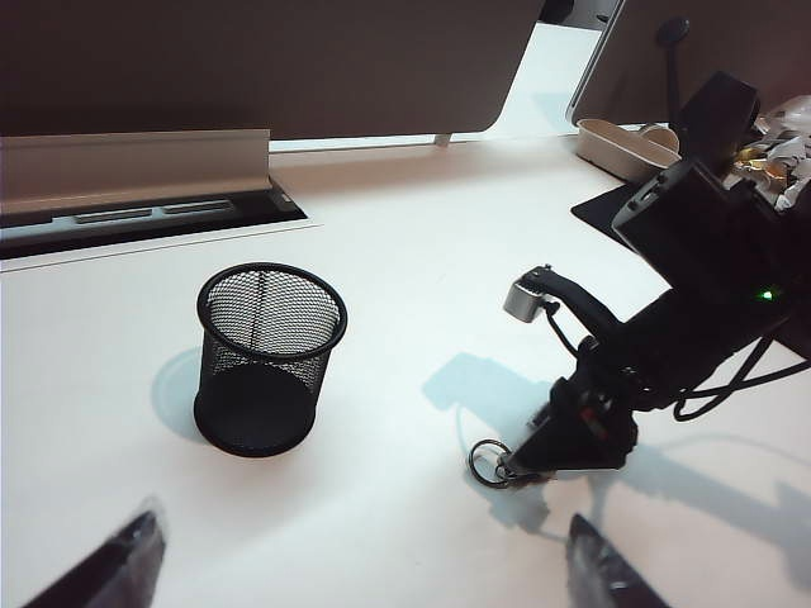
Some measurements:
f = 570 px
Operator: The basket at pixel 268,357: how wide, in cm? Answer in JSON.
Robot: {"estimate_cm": 7.7}
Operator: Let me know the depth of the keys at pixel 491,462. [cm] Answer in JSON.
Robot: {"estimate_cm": 43.4}
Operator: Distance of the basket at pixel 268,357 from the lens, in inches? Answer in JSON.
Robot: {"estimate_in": 12.8}
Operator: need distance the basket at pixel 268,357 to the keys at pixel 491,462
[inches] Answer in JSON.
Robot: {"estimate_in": 7.8}
